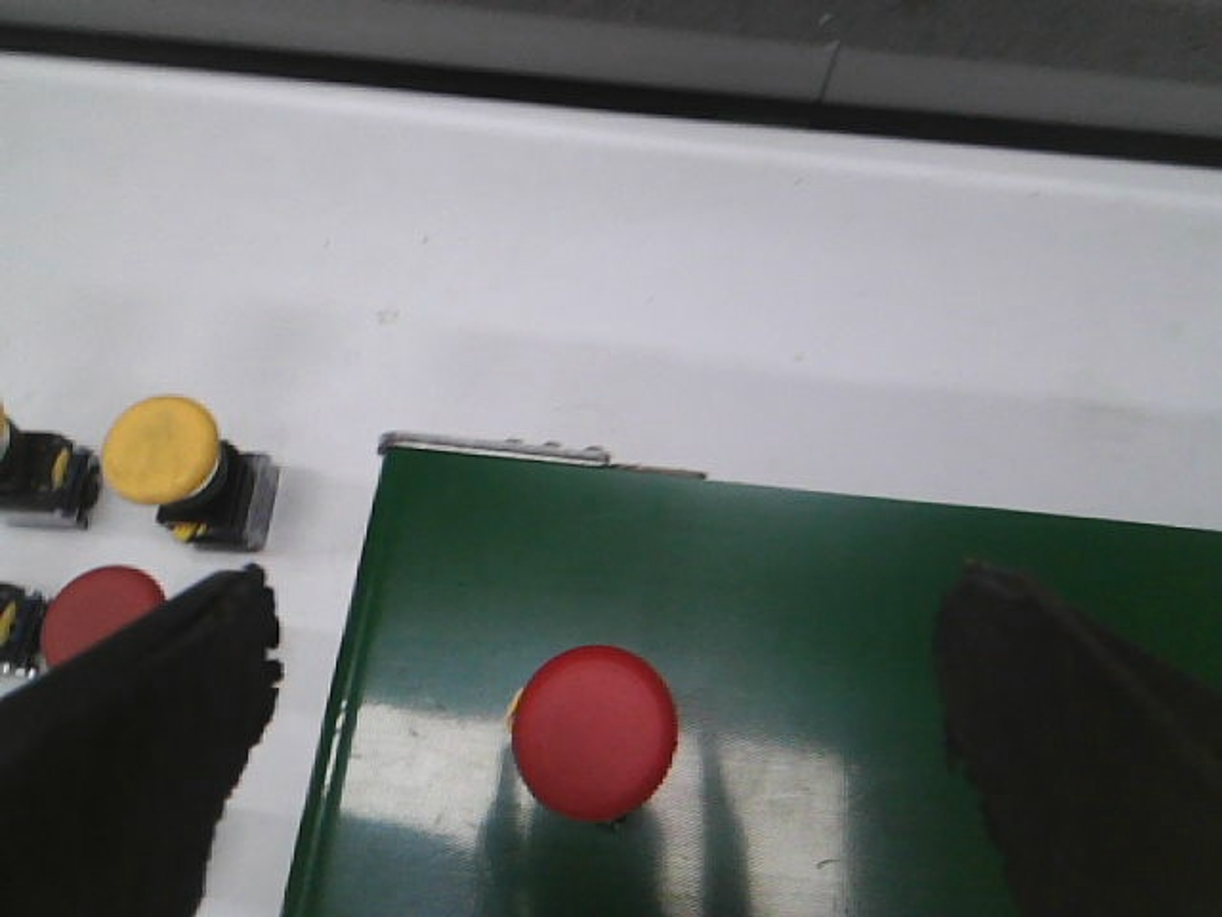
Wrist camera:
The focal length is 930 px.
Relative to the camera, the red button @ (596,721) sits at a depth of 8 in.
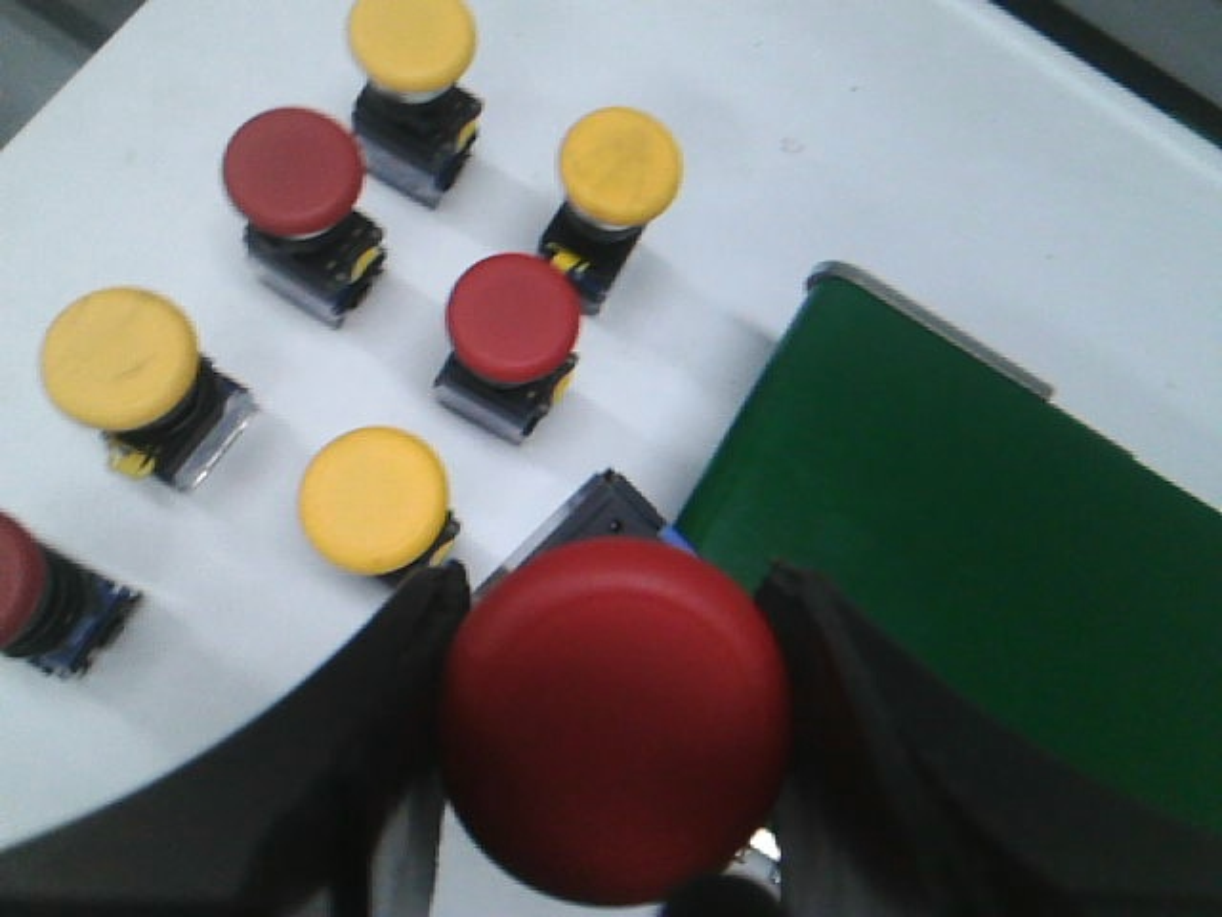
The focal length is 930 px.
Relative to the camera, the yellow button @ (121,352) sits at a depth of 10 in.
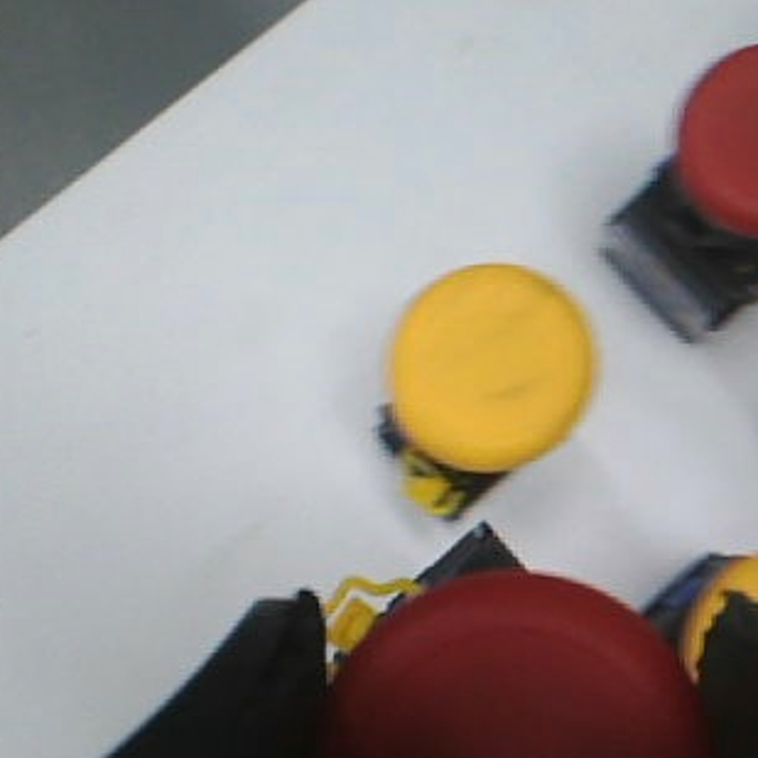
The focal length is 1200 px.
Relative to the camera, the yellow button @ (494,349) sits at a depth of 8 in.
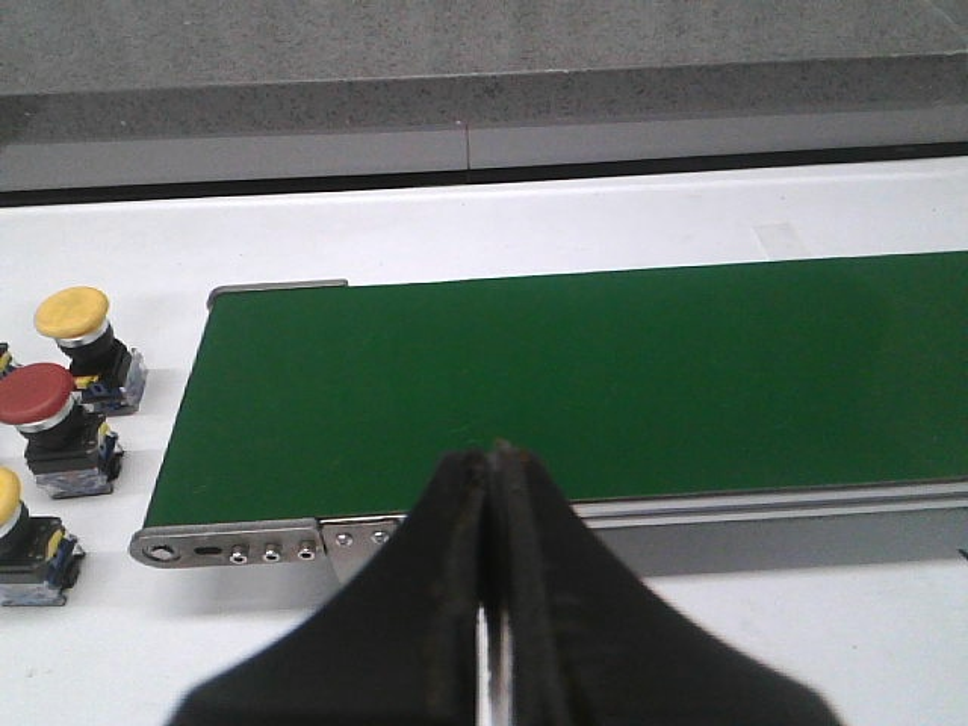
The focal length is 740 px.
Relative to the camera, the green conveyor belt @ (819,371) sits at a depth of 15 in.
